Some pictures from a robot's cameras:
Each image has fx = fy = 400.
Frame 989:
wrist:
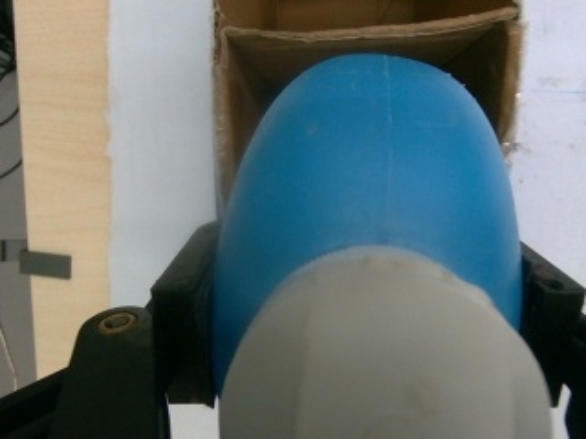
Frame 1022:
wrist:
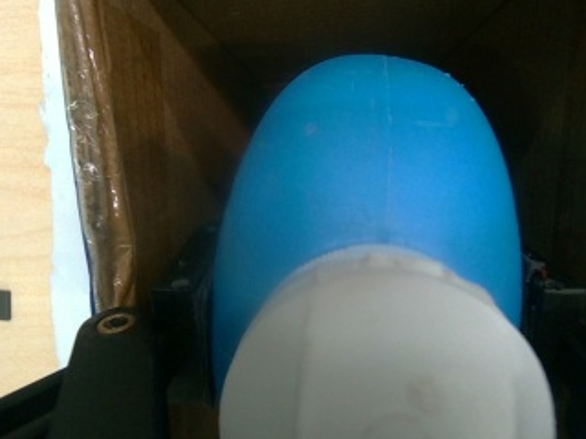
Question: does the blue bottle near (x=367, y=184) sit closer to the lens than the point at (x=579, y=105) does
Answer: yes

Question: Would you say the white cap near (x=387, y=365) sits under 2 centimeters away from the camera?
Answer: no

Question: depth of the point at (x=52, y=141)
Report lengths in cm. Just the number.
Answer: 24.8

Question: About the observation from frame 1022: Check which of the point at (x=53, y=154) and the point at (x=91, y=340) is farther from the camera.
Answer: point at (x=53, y=154)

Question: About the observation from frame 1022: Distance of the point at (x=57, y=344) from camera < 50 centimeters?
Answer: yes

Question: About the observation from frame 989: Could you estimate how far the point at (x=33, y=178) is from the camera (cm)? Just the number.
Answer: 33.8

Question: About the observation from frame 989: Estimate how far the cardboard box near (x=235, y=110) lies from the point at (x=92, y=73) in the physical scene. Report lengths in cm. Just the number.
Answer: 23.9

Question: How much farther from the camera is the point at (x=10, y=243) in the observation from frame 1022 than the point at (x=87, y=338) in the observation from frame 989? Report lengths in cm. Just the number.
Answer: 20.6

